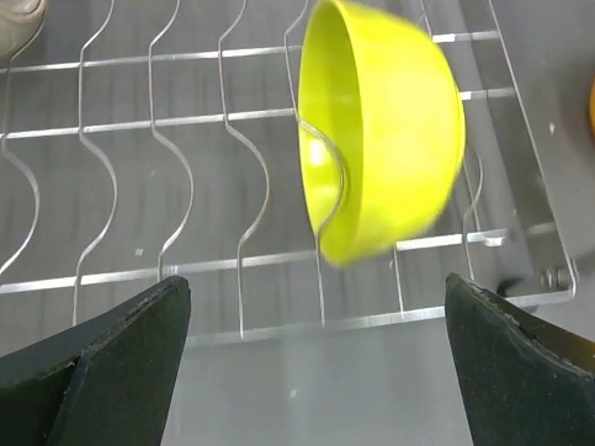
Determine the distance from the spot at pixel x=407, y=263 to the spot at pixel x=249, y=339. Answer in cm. Somewhere around 10.2 cm.
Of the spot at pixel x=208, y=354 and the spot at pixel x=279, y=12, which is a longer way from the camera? The spot at pixel x=279, y=12, it's more distant.
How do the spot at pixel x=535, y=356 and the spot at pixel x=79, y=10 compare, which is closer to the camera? It's the spot at pixel x=535, y=356.
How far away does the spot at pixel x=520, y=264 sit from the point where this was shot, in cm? It's about 28.5 cm away.
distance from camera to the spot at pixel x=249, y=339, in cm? Close to 26.5 cm.
